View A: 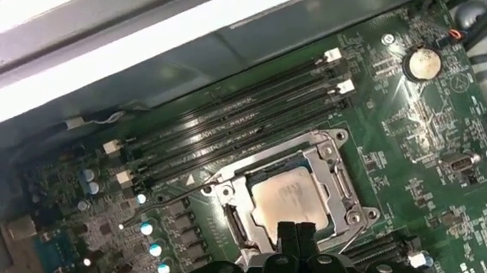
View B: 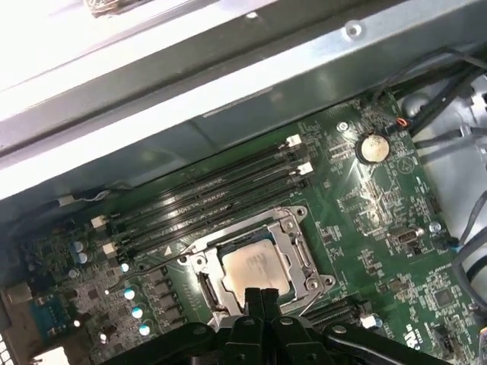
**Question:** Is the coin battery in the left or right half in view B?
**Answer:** Right.

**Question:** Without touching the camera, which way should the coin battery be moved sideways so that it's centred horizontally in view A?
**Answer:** Left.

